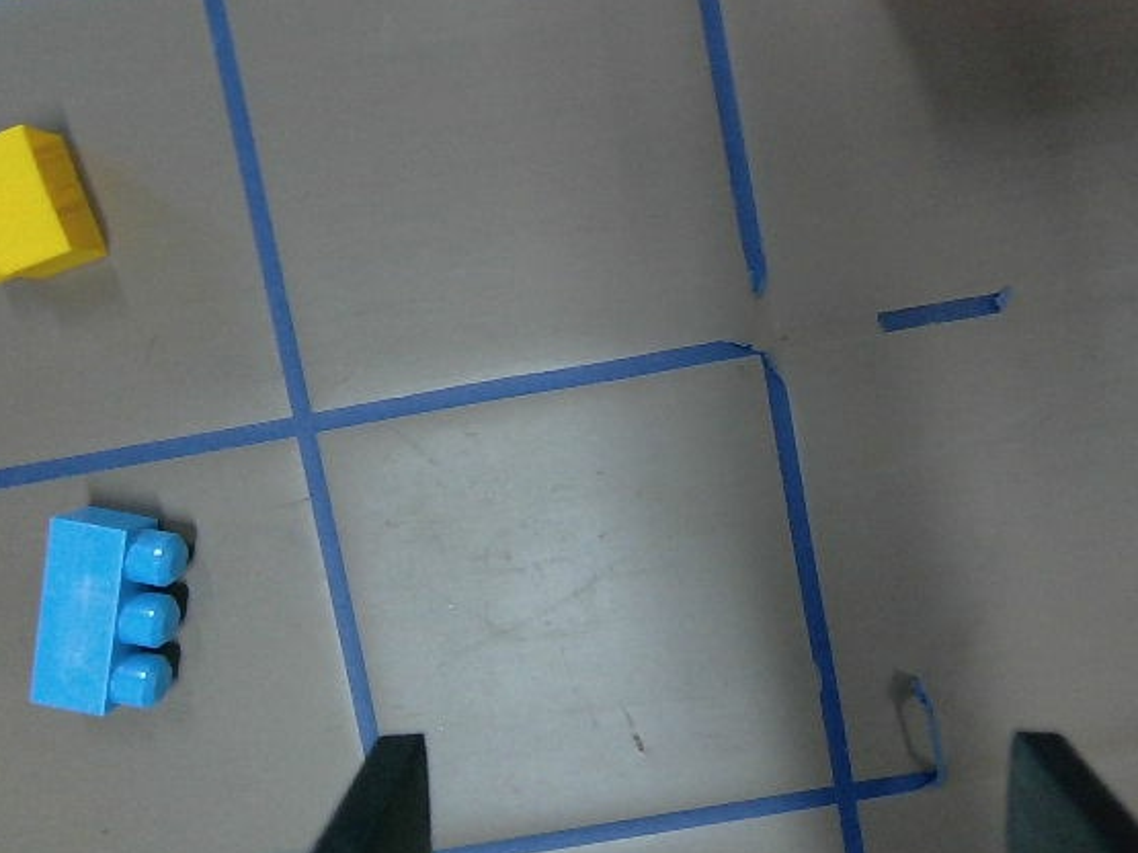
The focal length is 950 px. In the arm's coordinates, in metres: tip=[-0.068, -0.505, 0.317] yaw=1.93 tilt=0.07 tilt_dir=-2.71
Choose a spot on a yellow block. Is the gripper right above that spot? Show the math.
Yellow block: pixel (42, 220)
Spot straight below the gripper: (685, 493)
Error right in the image: about -0.301 m
Error up in the image: about 0.141 m
Image right, in the arm's axes = (cos(yaw), sin(yaw)) = (cos(1.93), sin(1.93)) = (-0.352, 0.936)
Image up, in the arm's axes = (-sin(yaw), cos(yaw)) = (-0.936, -0.352)
Move = error right * image right + error up * image up = -0.301 * (-0.352, 0.936) + 0.141 * (-0.936, -0.352) = (-0.026, -0.331) m
Target = tip + move = (-0.068, -0.505) + (-0.026, -0.331) = (-0.094, -0.836) m
Length of the move = sqrt((-0.026)^2 + (-0.331)^2) = 0.332 m
Lined up (within 0.02 m)? 0.332 >= 0.02, so no
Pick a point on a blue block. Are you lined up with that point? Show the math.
Blue block: pixel (109, 562)
Spot straight below the gripper: (685, 493)
Error right in the image: about -0.279 m
Error up in the image: about -0.023 m
Image right, in the arm's axes = (cos(yaw), sin(yaw)) = (cos(1.93), sin(1.93)) = (-0.352, 0.936)
Image up, in the arm's axes = (-sin(yaw), cos(yaw)) = (-0.936, -0.352)
Move = error right * image right + error up * image up = -0.279 * (-0.352, 0.936) + (-0.023) * (-0.936, -0.352) = (0.120, -0.253) m
Target = tip + move = (-0.068, -0.505) + (0.120, -0.253) = (0.052, -0.758) m
Length of the move = sqrt(0.120^2 + (-0.253)^2) = 0.280 m
Lined up (within 0.02 m)? 0.280 >= 0.02, so no
